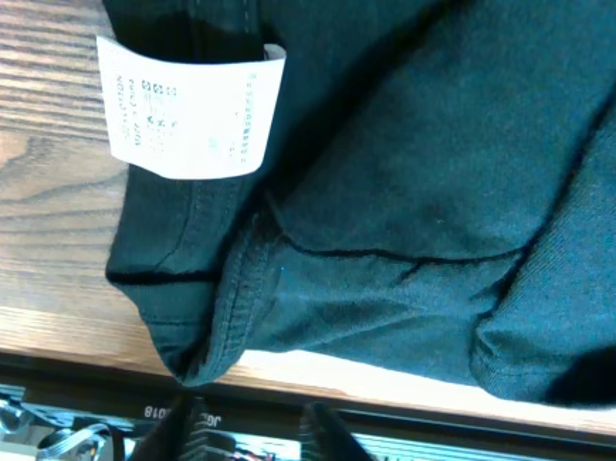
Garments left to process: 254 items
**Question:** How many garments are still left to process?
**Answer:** There are 254 items left to process.

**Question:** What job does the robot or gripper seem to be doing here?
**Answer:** Handling a garment, perhaps folding it

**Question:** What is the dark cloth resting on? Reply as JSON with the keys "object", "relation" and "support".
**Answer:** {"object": "dark cloth", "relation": "on", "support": "wood-grain surface"}

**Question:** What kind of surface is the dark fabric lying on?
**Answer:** A wood-grain surface

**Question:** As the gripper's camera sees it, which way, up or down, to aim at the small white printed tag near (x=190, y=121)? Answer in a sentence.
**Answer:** The answer is up.

